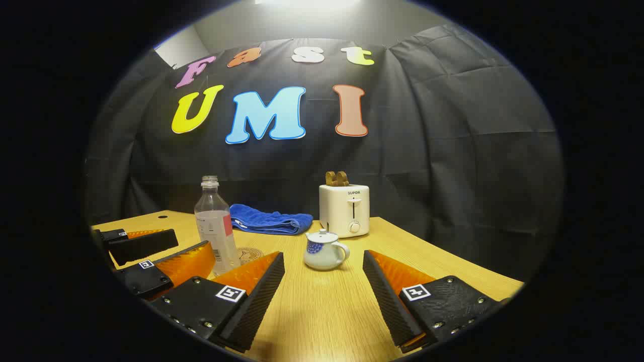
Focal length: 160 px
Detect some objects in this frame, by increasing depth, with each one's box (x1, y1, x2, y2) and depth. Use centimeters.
clear plastic bottle: [195, 175, 240, 275], 19.3 cm
white blue teapot: [304, 229, 350, 270], 27.2 cm
round wooden coaster: [237, 247, 263, 265], 31.5 cm
white toaster: [319, 185, 370, 238], 43.0 cm
blue towel: [230, 204, 313, 235], 55.1 cm
colorful letter cutout: [225, 86, 306, 144], 62.2 cm
colorful letter cutout: [333, 84, 368, 137], 69.0 cm

